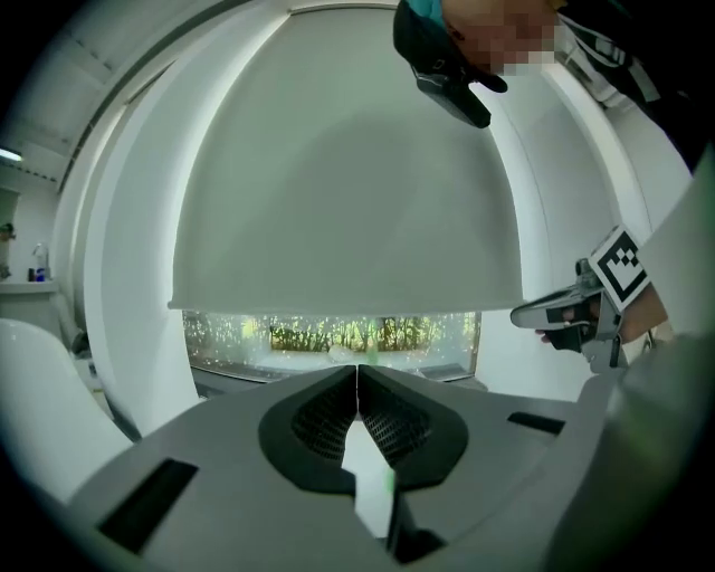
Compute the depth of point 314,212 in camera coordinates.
273 mm, roughly.
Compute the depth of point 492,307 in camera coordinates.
270 mm, roughly.
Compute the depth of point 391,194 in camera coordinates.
270 mm, roughly.
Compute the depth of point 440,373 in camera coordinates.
471 mm, roughly.
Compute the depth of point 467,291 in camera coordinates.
271 mm, roughly.
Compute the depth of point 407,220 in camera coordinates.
271 mm, roughly.
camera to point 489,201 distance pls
Point 489,201 sits about 265 mm away.
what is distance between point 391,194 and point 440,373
I get 526 mm.
